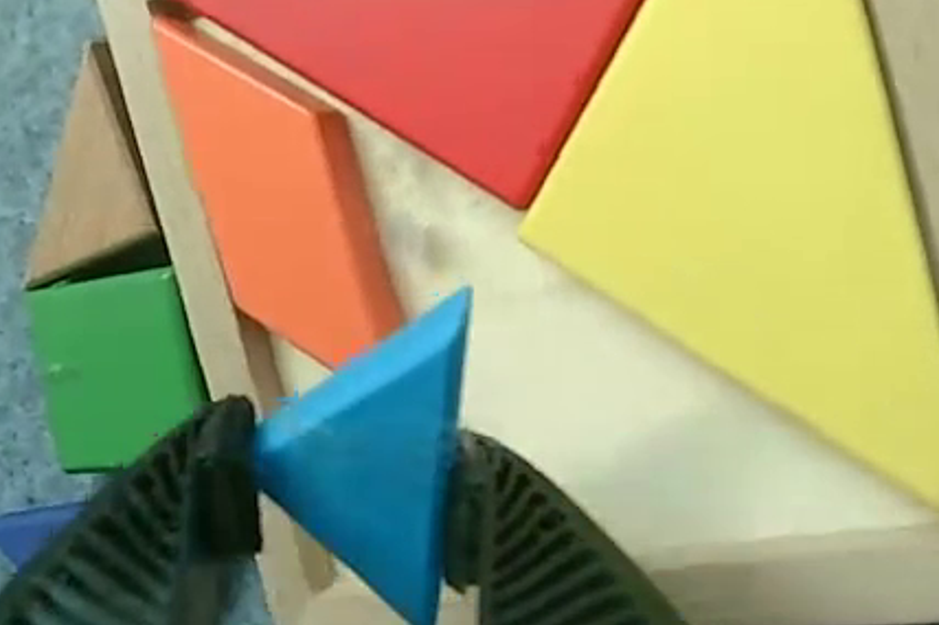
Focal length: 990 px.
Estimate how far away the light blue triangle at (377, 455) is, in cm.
11.9
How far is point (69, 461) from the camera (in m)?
0.177
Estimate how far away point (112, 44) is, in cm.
16.0
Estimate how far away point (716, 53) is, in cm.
12.0
